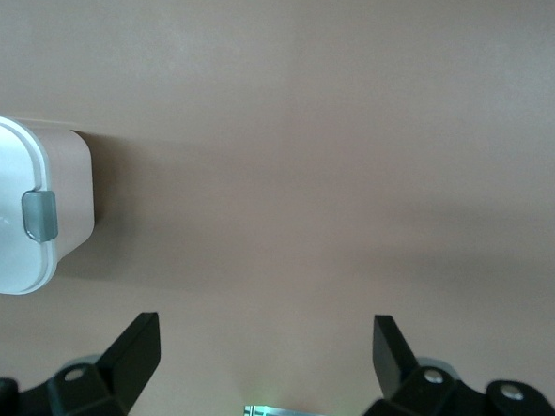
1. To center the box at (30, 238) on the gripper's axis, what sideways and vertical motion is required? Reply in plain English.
Shift 313 mm to the left and 30 mm down.
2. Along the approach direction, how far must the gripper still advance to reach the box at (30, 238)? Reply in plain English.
Approx. 283 mm.
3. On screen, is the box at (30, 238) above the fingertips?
Yes.
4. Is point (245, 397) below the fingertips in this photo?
Yes.
